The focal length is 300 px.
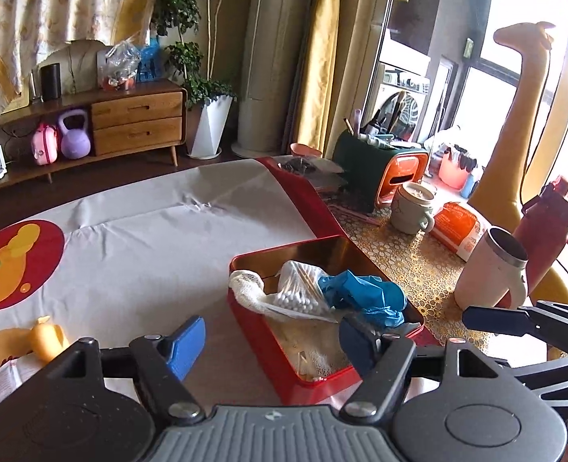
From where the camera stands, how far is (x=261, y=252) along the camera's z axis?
362mm

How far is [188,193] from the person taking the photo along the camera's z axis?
0.550 meters

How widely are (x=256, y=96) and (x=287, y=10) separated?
21.82 inches

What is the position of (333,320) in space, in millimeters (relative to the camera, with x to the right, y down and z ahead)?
(48, 85, 276)

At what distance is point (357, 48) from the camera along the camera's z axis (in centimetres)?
141.3

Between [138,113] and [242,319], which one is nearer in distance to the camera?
[242,319]

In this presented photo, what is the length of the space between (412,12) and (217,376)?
2617 millimetres

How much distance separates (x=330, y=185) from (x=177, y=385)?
0.558 meters

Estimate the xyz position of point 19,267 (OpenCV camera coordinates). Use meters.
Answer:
(-0.405, 0.049, 0.329)

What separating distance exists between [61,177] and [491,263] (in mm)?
1872

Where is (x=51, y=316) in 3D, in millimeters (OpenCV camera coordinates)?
(-293, 104, 286)

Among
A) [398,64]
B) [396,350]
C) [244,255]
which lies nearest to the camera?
[396,350]

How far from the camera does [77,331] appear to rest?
28.2 centimetres

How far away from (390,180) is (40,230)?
2.168 feet

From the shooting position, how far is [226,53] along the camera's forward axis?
5.044 ft

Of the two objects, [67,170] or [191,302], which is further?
[67,170]

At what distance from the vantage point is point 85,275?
1.156 ft

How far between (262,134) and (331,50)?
0.660 metres

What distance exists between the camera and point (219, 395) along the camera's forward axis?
0.871ft

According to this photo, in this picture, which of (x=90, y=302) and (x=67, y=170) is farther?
(x=67, y=170)

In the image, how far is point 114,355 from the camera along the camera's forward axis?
7.9 cm

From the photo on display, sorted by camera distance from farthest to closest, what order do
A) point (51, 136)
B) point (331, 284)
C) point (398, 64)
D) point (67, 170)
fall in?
point (398, 64)
point (67, 170)
point (51, 136)
point (331, 284)

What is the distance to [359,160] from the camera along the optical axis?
56.6cm
